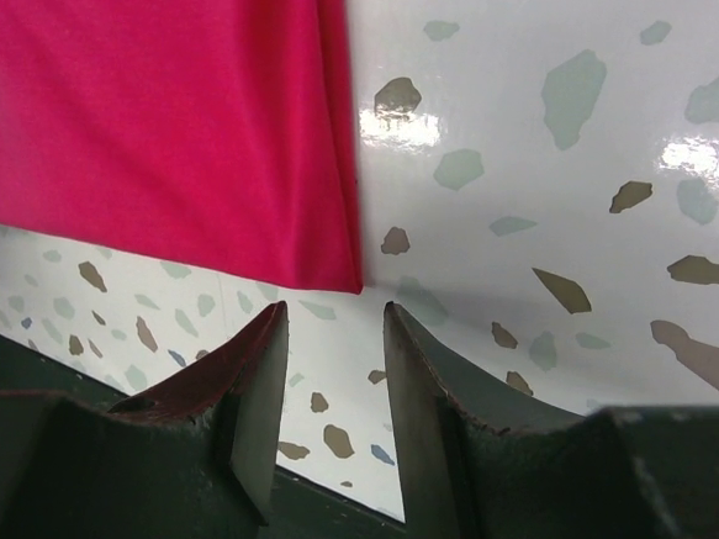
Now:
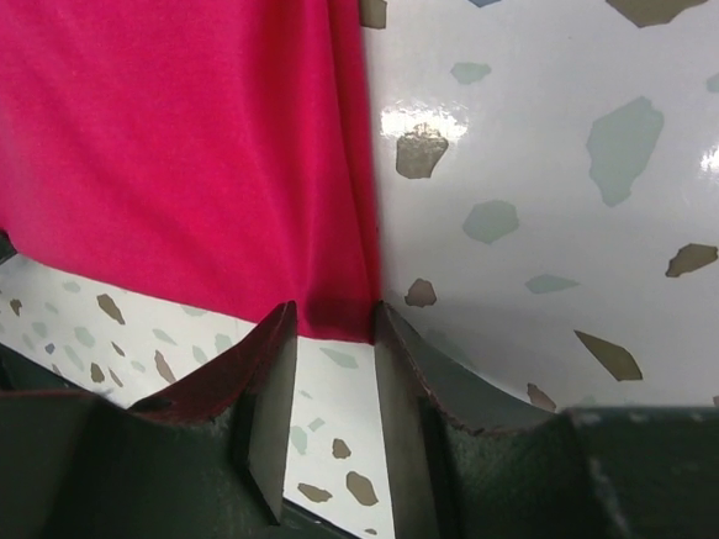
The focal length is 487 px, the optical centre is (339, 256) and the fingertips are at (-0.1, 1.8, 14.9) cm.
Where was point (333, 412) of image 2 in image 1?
[312, 366]
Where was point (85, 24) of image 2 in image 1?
out of view
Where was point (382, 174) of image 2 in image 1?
[361, 126]
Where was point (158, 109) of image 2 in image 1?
[149, 67]
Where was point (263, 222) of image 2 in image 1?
[250, 175]
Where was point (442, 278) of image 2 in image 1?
[415, 225]
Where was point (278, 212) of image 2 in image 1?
[264, 163]
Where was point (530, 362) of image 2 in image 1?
[494, 302]
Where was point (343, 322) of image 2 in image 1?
[324, 273]
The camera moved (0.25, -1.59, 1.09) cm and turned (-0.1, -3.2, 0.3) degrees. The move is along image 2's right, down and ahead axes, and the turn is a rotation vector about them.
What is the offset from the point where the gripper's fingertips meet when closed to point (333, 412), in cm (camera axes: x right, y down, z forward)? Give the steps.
In image 1: (312, 366)
Lens distortion: small
Without the rotation = (312, 366) rotated by (0.1, 3.2, -0.3) degrees = (340, 365)
Shift in y = 365 − 412 = -47 px
Pixels from centre = 365 − 256 = 109 px
Depth = (focal length × move down − pixels from centre × move ahead) / shift = (487 × (-1.59) − 109 × 1.09) / (-47) = (-774.33 − 118.81) / (-47) = -893.14 / (-47) = 19.0 cm
Right of the camera = (x − centre x) × depth / focal length = (333 − 339) × 19.0 / 487 = -0.2 cm
Down from the camera = (y − centre y) × depth / focal length = (412 − 256) × 19.0 / 487 = 6.1 cm
Offset = (right, down, depth) − fingertips = (-0.2, 6.1, 19.0) − (-0.1, 1.8, 14.9) = (-0.1, 4.3, 4.1) cm
Would the fingertips close on that exact spot? no
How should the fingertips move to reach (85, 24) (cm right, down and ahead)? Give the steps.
In image 1: out of view, so can't triangulate
Depth ≈ 14.3 cm
Right of the camera ≈ -7.6 cm
Down from the camera ≈ -6.9 cm
Offset = (right, down, depth) − fingertips = (-7.6, -6.9, 14.3) − (-0.1, 1.8, 14.9) = (-7.5, -8.7, -0.6) cm
Would the fingertips close on that exact spot? no
